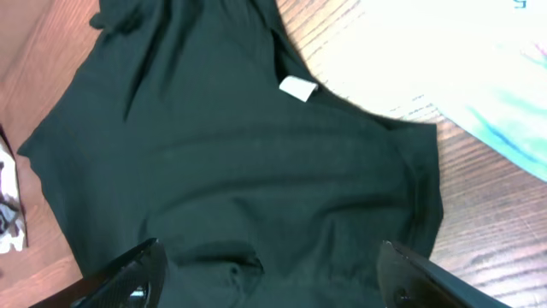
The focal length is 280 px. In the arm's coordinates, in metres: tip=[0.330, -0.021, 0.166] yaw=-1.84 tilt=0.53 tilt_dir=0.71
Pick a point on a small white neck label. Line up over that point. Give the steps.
Small white neck label: pixel (295, 85)
Going straight down, the gripper lands at: (354, 168)
Offset right in the picture: about -0.059 m
Offset up in the picture: about 0.073 m
Picture right, in the arm's axes = (cos(yaw), sin(yaw)) = (cos(-1.84), sin(-1.84)) = (-0.266, -0.964)
Picture up, in the arm's axes = (-sin(yaw), cos(yaw)) = (0.964, -0.266)
Move = offset right * picture right + offset up * picture up = -0.059 * (-0.266, -0.964) + 0.073 * (0.964, -0.266) = (0.086, 0.037) m
New position = tip + move = (0.330, -0.021) + (0.086, 0.037) = (0.416, 0.016) m
Length of the move = sqrt(0.086^2 + 0.037^2) = 0.094 m
Lined up to begin with (within 0.02 m)? 0.094 >= 0.02, so no
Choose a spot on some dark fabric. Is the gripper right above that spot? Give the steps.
Dark fabric: pixel (183, 156)
Going straight down, the gripper lands at: (354, 168)
Offset right in the picture: about -0.199 m
Offset up in the picture: about -0.004 m
Picture right, in the arm's axes = (cos(yaw), sin(yaw)) = (cos(-1.84), sin(-1.84)) = (-0.266, -0.964)
Picture up, in the arm's axes = (-sin(yaw), cos(yaw)) = (0.964, -0.266)
Move = offset right * picture right + offset up * picture up = -0.199 * (-0.266, -0.964) + (-0.004) * (0.964, -0.266) = (0.049, 0.193) m
New position = tip + move = (0.330, -0.021) + (0.049, 0.193) = (0.379, 0.172) m
Length of the move = sqrt(0.049^2 + 0.193^2) = 0.199 m
Lined up (within 0.02 m)? 0.199 >= 0.02, so no
